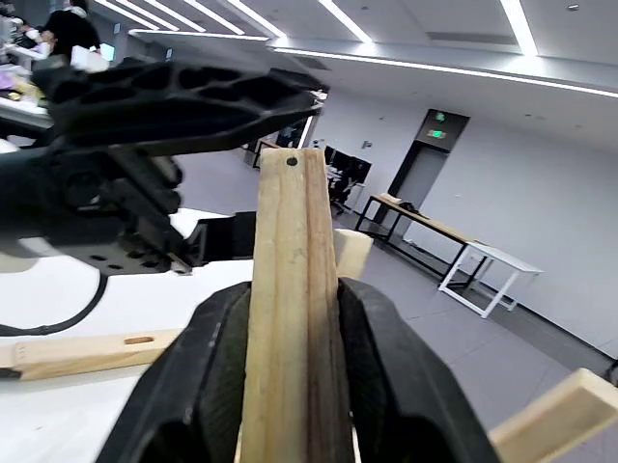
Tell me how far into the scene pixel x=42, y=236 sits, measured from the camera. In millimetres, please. 145 mm or so.
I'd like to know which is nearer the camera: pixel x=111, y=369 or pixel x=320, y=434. Closer: pixel x=320, y=434
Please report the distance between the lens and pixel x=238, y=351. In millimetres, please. Somewhere near 78 mm.
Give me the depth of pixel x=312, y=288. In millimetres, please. That's 94 mm.
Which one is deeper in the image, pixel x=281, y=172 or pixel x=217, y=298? Pixel x=281, y=172 is further.
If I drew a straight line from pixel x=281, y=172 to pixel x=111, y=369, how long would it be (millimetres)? Best guess: 305 mm.
